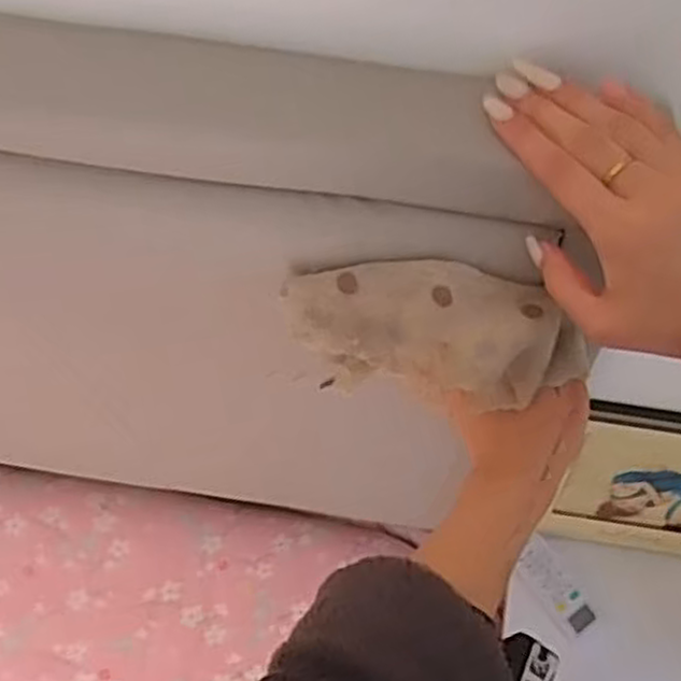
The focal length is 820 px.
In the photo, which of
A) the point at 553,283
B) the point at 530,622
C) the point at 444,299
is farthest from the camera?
the point at 530,622

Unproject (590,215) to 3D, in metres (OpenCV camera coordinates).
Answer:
(0.117, -0.059, 0.377)

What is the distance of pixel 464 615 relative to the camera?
38.8 cm

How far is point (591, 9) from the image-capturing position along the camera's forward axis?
72.9cm

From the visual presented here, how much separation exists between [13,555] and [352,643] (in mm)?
766

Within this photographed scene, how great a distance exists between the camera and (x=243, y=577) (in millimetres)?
988

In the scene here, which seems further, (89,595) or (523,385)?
(89,595)

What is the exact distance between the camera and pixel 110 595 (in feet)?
3.237

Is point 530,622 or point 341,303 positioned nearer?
point 341,303

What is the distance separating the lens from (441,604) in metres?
0.388

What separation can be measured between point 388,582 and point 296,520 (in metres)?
0.657

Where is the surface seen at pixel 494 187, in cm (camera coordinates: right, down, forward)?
(8.1, -8.0, 42.7)

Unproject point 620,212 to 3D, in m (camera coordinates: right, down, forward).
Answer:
(0.129, -0.059, 0.370)

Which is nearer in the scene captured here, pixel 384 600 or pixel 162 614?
pixel 384 600

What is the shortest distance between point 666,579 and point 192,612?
555 millimetres

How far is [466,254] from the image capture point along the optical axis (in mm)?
442

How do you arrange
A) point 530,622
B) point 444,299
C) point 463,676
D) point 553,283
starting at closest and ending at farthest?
point 463,676
point 553,283
point 444,299
point 530,622

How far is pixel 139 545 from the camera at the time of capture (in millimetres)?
1012

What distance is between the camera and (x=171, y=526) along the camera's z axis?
1.020 metres

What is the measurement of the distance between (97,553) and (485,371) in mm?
710

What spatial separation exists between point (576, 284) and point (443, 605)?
0.168 m

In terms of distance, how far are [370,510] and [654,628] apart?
1.204ft

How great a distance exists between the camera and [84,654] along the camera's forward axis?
96.1 centimetres
